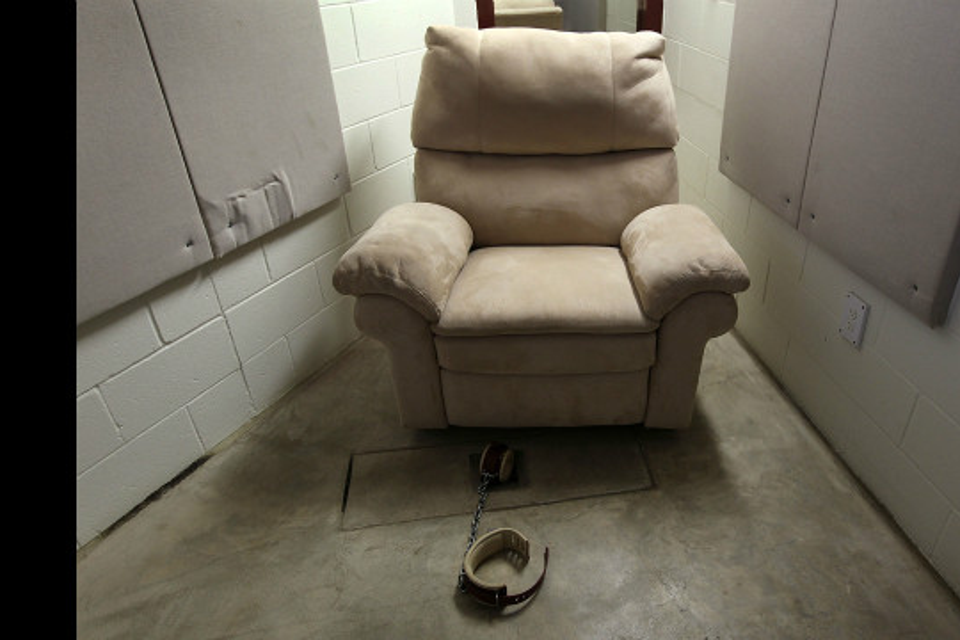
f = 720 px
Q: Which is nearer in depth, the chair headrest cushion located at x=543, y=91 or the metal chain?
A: The metal chain, I think.
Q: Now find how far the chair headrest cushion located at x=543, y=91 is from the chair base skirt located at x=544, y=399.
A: About 0.82 m, straight-line.
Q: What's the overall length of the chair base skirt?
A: 0.49 m or so.
